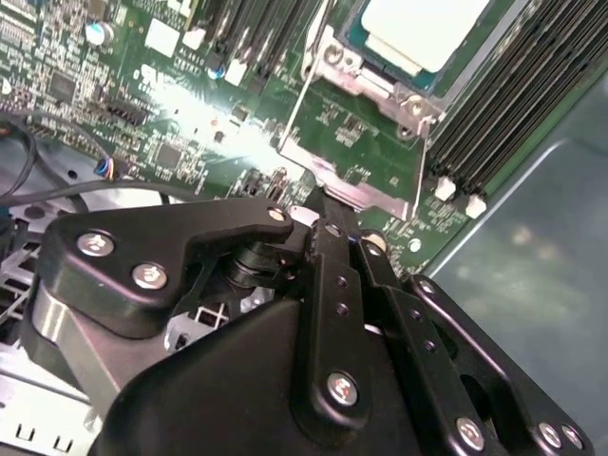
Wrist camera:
Q: distance between the point at (x=57, y=261) and the point at (x=481, y=34) (centimeters)? Round it.
=> 18 cm
Need depth of the point at (x=481, y=34) from the camera. [centimeters] Round it.
=> 17 cm
Measure how far the point at (x=351, y=77) and the point at (x=238, y=145) are from each other. [centimeters] Round it.
=> 7 cm
Taking the point at (x=478, y=115) as the reference, how far behind it is the point at (x=453, y=223) in depth (centimeters)? Round it.
=> 3 cm
How much distance separates the camera from the point at (x=231, y=46) (centimeters)? Round it.
=> 17 cm
